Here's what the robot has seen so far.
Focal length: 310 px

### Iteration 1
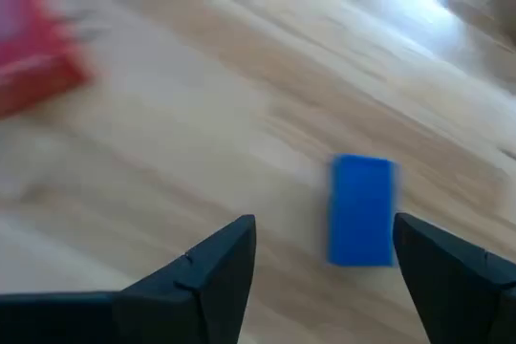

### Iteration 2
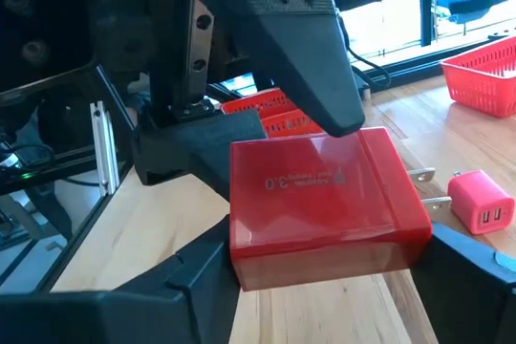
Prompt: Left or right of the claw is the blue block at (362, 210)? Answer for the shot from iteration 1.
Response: Right.

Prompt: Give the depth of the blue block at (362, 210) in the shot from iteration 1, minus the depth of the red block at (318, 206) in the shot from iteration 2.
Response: 9 centimetres.

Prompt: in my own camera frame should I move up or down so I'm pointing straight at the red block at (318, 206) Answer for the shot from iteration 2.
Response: Up.

